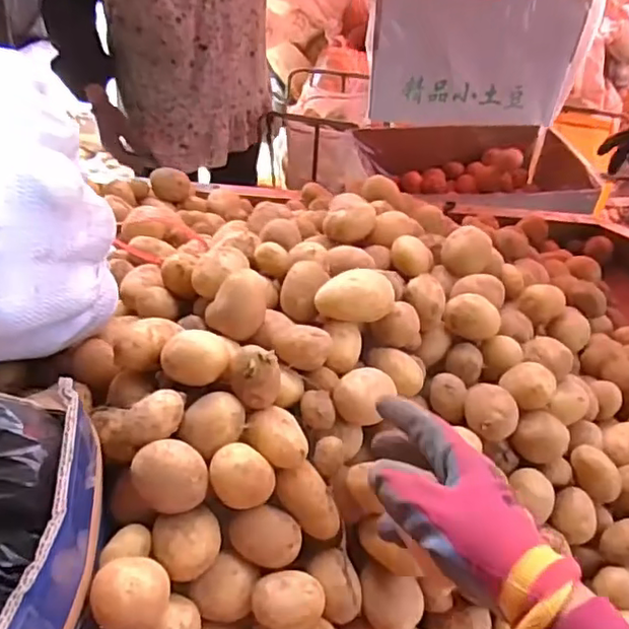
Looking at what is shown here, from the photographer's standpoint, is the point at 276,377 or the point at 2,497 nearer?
the point at 2,497

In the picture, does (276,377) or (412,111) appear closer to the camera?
(276,377)

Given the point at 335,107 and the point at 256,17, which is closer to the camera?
the point at 256,17

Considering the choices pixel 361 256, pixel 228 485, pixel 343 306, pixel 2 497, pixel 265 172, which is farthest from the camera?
pixel 265 172

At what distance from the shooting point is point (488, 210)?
96.3cm

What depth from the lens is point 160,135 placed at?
1.301 m

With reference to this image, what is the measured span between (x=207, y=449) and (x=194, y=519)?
0.050 metres

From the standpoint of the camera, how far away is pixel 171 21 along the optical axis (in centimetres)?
117.2

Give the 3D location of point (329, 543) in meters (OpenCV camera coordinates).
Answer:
(0.011, 0.173, 0.466)

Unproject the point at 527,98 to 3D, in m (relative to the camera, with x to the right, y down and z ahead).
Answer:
(0.436, -0.442, 1.267)

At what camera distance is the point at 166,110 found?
4.177 feet

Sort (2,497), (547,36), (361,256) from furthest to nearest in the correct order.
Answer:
(547,36) → (361,256) → (2,497)

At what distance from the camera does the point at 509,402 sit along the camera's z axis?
53.8cm

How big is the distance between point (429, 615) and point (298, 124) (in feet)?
3.704

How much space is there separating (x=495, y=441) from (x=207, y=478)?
0.262 m

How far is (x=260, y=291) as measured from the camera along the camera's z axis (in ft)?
1.647

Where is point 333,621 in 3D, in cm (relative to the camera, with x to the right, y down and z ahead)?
(1.4, 22.5, 45.3)

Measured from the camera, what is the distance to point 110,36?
1.250m

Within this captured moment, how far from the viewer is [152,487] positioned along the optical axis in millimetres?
413

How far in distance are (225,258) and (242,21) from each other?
91.5 centimetres

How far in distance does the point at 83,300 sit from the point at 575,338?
508 mm

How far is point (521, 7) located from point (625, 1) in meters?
1.509

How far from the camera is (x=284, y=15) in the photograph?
221.1cm
